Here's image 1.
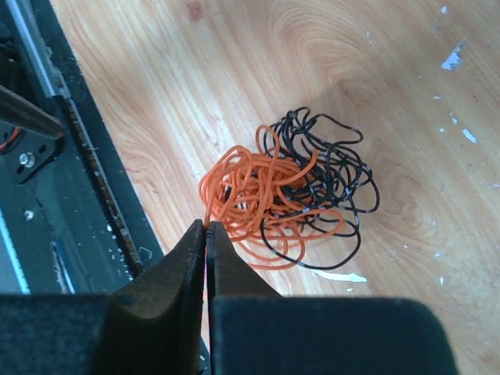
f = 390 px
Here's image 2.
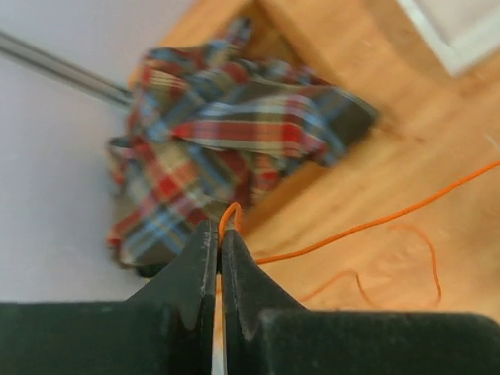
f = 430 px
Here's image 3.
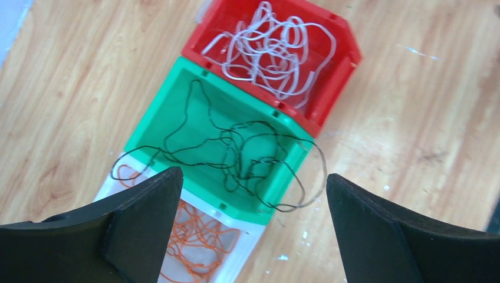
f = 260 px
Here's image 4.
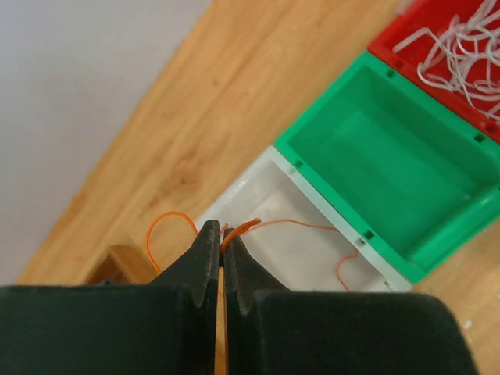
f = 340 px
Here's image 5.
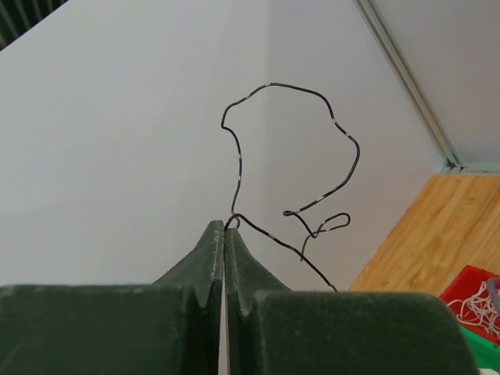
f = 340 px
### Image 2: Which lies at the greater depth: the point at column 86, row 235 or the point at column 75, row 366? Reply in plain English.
The point at column 86, row 235 is the more distant one.

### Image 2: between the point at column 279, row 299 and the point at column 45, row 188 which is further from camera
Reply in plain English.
Farther: the point at column 45, row 188

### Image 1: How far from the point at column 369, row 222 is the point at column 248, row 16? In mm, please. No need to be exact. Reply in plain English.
Estimated: 157 millimetres.

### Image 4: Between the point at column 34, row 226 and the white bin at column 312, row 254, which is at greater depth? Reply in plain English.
The farther one is the point at column 34, row 226.

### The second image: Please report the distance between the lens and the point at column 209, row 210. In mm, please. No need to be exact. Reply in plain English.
Maybe 450 millimetres.

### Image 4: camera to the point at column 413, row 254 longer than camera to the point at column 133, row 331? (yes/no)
Yes.

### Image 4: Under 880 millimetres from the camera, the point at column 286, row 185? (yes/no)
Yes.

